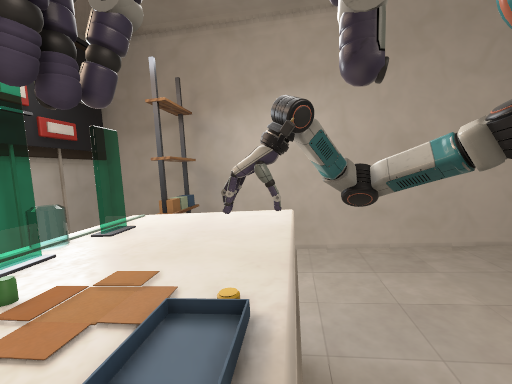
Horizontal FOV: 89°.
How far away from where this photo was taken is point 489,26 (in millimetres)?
2921

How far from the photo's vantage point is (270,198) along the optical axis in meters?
3.451

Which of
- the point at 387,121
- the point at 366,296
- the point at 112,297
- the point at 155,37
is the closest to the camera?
the point at 112,297

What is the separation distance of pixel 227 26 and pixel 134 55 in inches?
52.80

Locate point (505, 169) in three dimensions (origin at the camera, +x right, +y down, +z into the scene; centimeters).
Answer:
(292.2, -26.4, 302.6)

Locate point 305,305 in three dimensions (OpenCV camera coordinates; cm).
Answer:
(38.8, 89.0, 202.6)

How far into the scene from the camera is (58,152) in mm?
2870

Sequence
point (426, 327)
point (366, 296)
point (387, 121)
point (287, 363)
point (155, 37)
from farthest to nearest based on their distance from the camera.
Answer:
point (155, 37)
point (387, 121)
point (366, 296)
point (426, 327)
point (287, 363)

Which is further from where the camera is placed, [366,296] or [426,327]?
[366,296]

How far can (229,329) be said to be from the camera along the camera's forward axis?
397 mm

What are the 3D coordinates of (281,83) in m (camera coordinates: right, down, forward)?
(0.326, -1.385, 3.299)

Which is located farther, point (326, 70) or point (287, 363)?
point (326, 70)

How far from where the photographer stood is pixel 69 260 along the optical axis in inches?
31.89

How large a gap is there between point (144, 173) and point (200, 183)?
83.9cm

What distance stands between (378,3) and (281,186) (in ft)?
10.973

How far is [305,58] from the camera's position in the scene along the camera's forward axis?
10.599 feet

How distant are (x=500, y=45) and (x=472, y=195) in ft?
5.631

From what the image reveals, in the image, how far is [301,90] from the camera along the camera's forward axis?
327.1 cm

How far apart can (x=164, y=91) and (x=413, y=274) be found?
11.990 feet

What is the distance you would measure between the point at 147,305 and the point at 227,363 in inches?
10.16

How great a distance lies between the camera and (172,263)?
724 mm

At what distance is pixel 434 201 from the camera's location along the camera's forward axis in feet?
10.386
